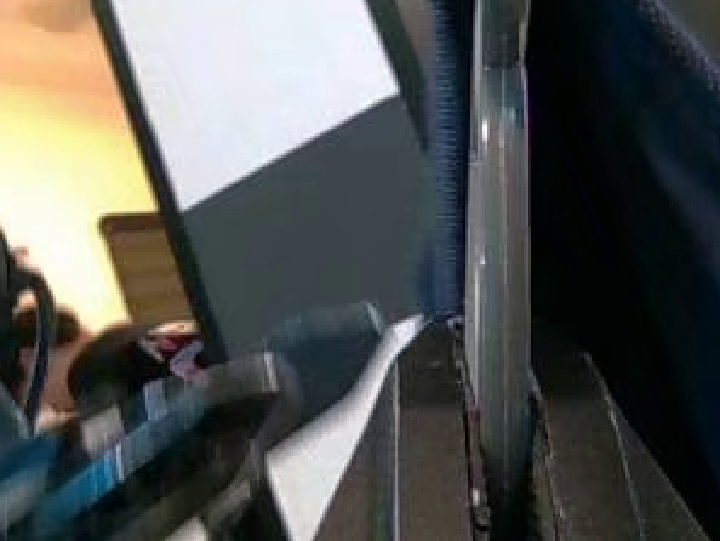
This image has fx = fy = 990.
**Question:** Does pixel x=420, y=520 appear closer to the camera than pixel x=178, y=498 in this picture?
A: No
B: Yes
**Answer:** B

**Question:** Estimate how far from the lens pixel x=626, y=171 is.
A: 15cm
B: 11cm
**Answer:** B

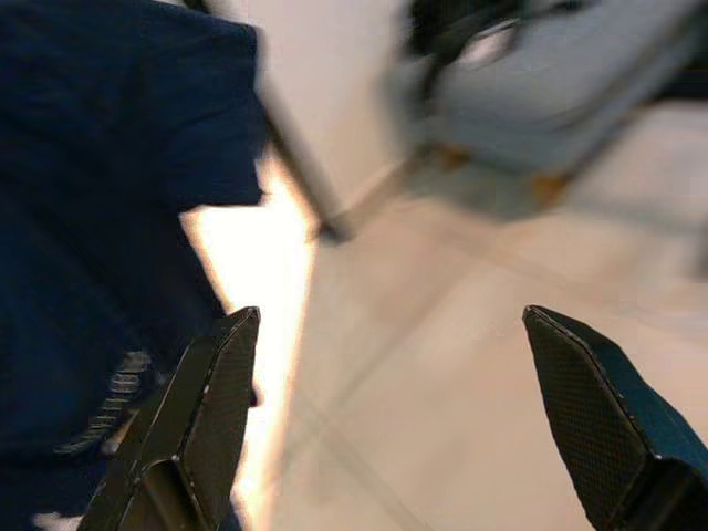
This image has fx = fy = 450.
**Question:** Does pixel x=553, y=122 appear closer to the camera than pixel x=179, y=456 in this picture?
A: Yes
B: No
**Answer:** B

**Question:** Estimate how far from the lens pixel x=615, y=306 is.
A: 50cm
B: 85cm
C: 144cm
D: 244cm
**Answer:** B

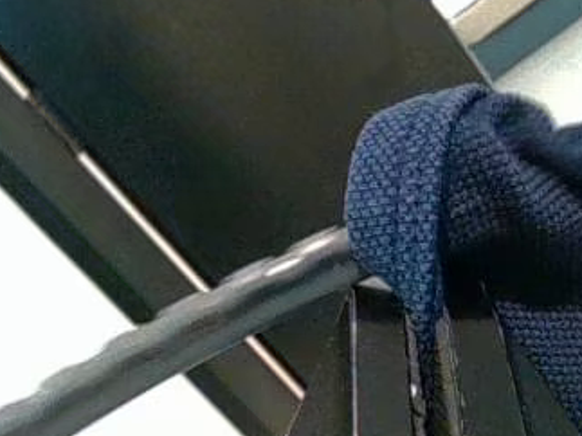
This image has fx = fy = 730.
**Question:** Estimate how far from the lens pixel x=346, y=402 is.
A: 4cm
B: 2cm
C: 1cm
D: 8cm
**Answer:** D

